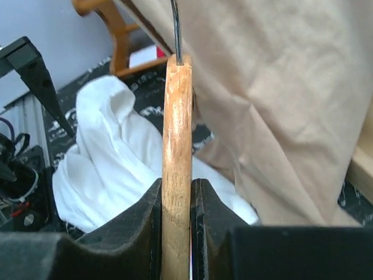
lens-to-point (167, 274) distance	0.100 m
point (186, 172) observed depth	0.107 m
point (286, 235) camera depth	0.034 m
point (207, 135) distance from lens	0.473 m
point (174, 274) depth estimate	0.099 m
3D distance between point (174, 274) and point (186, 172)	0.035 m
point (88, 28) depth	0.714 m
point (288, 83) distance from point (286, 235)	0.269 m
